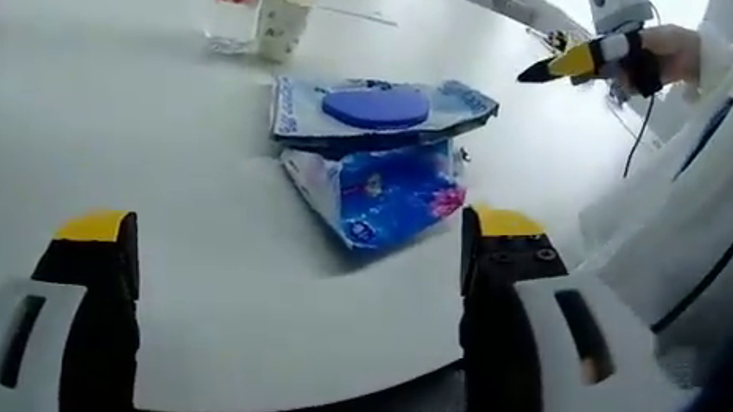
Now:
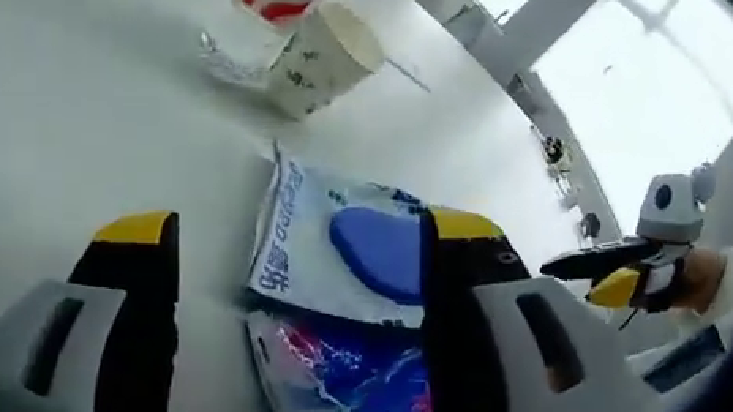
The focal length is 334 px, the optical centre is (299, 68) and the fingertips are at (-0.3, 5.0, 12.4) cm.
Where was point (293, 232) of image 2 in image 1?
[296, 110]
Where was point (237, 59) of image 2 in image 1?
[232, 37]
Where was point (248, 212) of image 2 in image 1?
[262, 108]
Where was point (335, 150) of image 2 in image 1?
[318, 72]
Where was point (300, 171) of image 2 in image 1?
[292, 82]
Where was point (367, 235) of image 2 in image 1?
[350, 103]
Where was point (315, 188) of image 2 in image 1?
[305, 89]
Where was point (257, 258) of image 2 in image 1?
[274, 121]
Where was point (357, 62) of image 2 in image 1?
[299, 5]
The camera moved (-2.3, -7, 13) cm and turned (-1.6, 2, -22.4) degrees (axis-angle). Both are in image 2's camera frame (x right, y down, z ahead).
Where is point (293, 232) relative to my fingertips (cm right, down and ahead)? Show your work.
In image 1: (296, 110)
Lens distortion: too large to triangulate
Depth by eye ≈ 17.2 cm
Right of the camera ≈ -0.3 cm
Down from the camera ≈ 9.3 cm
Offset = (right, down, depth) − fingertips = (-0.3, 9.3, 17.2) − (-0.3, 5.0, 12.4) = (0.0, 4.3, 4.8) cm
Between the fingers? no
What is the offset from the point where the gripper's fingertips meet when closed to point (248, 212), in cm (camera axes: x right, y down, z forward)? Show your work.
In image 1: (262, 108)
Lens distortion: too large to triangulate
Depth by eye ≈ 18.2 cm
Right of the camera ≈ -3.0 cm
Down from the camera ≈ 8.5 cm
Offset = (right, down, depth) − fingertips = (-3.0, 8.5, 18.2) − (-0.3, 5.0, 12.4) = (-2.7, 3.5, 5.8) cm
Between the fingers? no
